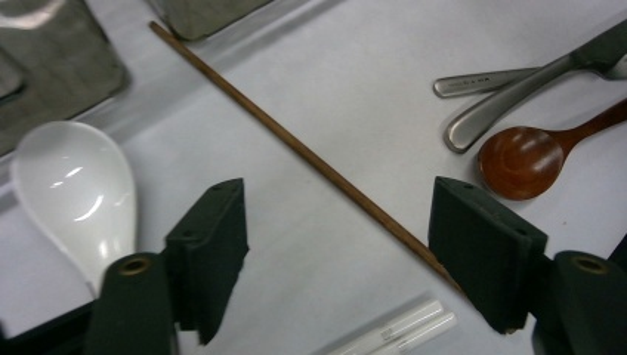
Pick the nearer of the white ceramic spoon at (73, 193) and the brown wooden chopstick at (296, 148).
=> The white ceramic spoon.
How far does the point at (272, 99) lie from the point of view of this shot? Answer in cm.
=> Roughly 18.0 cm.
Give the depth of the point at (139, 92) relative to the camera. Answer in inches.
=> Roughly 6.6 in.
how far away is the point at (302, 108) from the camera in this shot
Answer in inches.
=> Roughly 7.2 in.
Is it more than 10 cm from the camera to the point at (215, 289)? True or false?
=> False.
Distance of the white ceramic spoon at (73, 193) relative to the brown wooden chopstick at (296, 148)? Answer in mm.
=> Roughly 104 mm.
